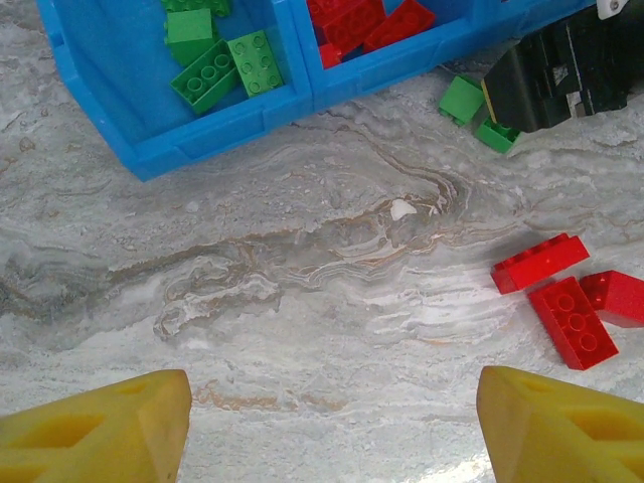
Depth of pixel <408, 17> from the viewer?
A: 16.9 cm
B: 35.5 cm
C: 74.7 cm
Answer: B: 35.5 cm
Pixel <151, 77> — depth?
A: 60.3 cm
B: 36.6 cm
Answer: B: 36.6 cm
Say how far pixel <407, 120> is from pixel <385, 372>.
A: 42.0 cm
B: 11.6 cm
C: 22.1 cm
Answer: C: 22.1 cm
What's the range from the camera to pixel <300, 186>?
A: 21.1 cm
B: 56.2 cm
C: 34.4 cm
D: 91.8 cm
Answer: C: 34.4 cm
Measure the straight-line distance from pixel <408, 17> to pixel <375, 66>.
A: 4.5 cm
B: 8.6 cm
C: 16.7 cm
Answer: B: 8.6 cm
